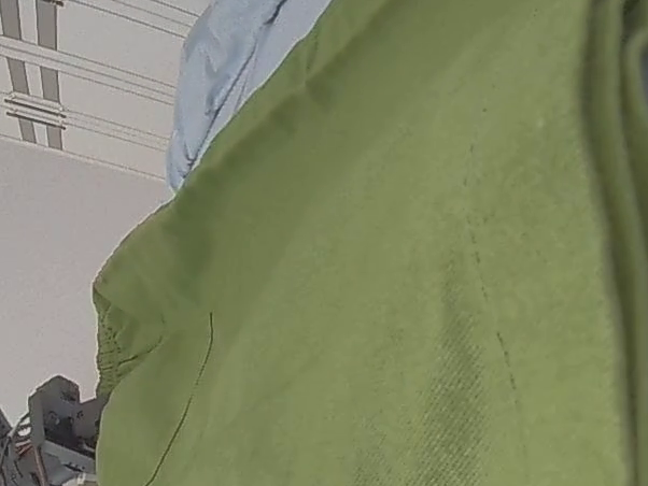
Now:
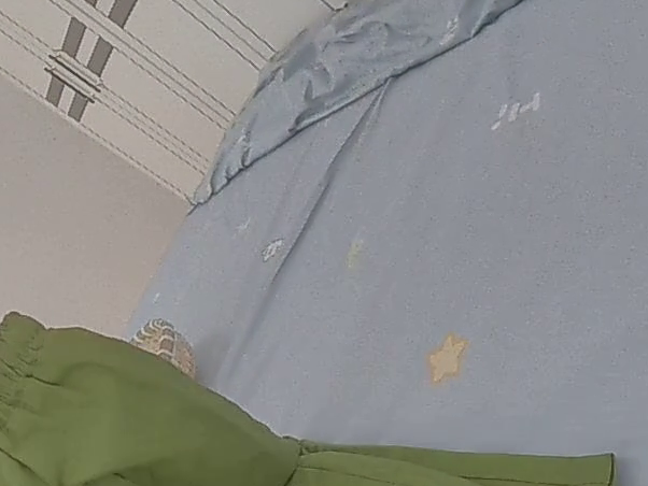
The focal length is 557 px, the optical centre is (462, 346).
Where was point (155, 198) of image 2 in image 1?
[163, 196]
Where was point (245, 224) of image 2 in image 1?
hidden
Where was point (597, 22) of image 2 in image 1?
out of view
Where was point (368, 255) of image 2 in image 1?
hidden
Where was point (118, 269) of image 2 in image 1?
hidden
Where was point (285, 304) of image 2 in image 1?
hidden
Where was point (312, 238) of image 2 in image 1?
hidden
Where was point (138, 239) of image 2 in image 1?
hidden
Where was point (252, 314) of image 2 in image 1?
hidden
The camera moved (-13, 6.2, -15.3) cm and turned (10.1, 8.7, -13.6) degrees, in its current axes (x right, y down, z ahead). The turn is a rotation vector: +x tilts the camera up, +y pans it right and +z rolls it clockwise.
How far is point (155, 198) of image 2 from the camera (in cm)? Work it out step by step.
Same point in image 1: (163, 196)
Lens distortion: too large to triangulate
Depth: about 245.2 cm
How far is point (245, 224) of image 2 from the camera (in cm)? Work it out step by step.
Same point in image 1: hidden, so can't triangulate
Depth: about 89.2 cm
